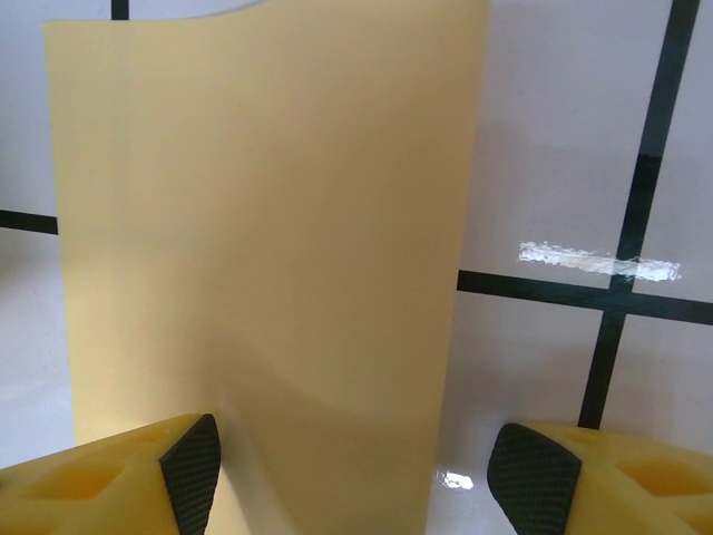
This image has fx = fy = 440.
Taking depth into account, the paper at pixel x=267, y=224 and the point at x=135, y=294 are 3.2 cm apart.
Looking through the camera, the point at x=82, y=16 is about 7.7 cm away.
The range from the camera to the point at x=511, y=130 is 6.9 cm.
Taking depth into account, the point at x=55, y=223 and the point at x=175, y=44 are 4.3 cm apart.
